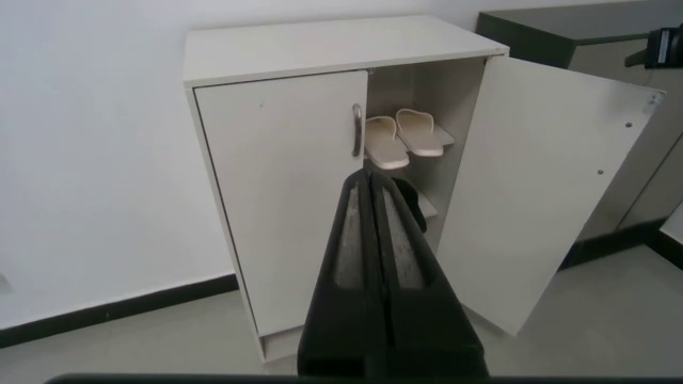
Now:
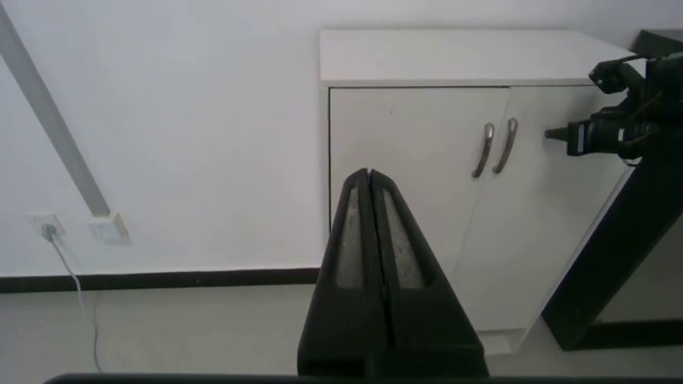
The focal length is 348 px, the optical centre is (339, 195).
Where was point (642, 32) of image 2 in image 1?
[481, 14]
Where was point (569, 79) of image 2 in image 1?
[421, 57]
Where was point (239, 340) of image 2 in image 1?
[164, 366]
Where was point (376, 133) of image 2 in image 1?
[250, 127]
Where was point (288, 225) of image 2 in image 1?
[198, 236]
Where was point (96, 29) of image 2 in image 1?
out of view
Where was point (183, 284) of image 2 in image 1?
[90, 321]
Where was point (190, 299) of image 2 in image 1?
[102, 335]
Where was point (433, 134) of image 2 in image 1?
[307, 122]
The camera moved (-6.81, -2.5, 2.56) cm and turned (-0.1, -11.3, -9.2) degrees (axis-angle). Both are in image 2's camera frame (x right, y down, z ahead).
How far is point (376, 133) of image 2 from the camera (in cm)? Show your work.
Same point in image 1: (250, 127)
Lens distortion: small
With the camera's turn undone = (250, 127) rotated by (0.1, 11.3, 9.2) degrees = (332, 121)
Disparity in x = 332 - 376 = -44 px
Pixels from centre = 332 - 339 = -7 px
Depth = (focal length * move right - pixels from centre * move ahead) / disparity = (348 * (-6.81) - (-7) * 2.56) / (-44) = (-2369.88 - (-17.92)) / (-44) = -2351.96 / (-44) = 53.5 cm
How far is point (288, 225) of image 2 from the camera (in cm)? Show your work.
Same point in image 1: (198, 236)
Lens distortion: small
With the camera's turn undone = (198, 236) rotated by (0.1, 11.3, 9.2) degrees = (268, 217)
Disparity in x = 268 - 288 = -20 px
Pixels from centre = 268 - 339 = -71 px
Depth = (focal length * move right - pixels from centre * move ahead) / disparity = (348 * (-6.81) - (-71) * 2.56) / (-20) = (-2369.88 - (-181.76)) / (-20) = -2188.12 / (-20) = 109.4 cm
